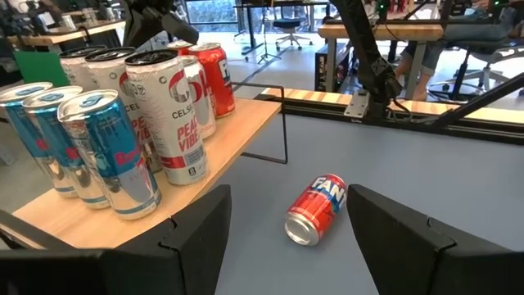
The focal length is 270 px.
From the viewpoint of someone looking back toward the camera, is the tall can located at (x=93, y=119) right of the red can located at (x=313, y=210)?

yes

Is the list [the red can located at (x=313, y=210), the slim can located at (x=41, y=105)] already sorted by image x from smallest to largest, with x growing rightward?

no

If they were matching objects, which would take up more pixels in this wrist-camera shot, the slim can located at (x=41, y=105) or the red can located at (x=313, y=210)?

the slim can

